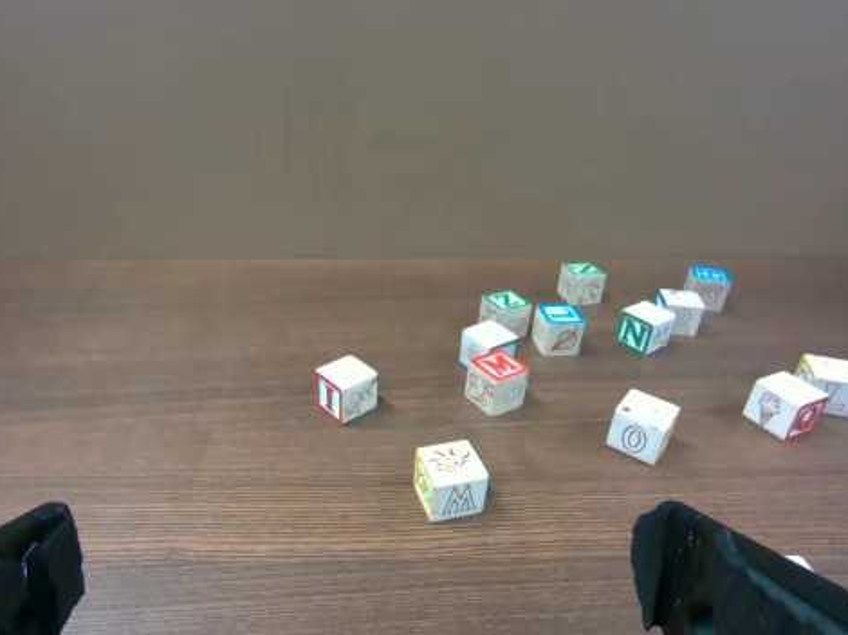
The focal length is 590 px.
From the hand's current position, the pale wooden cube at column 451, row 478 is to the right.
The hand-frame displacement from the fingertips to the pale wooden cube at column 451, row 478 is 44 mm right, 134 mm down and 169 mm forward.
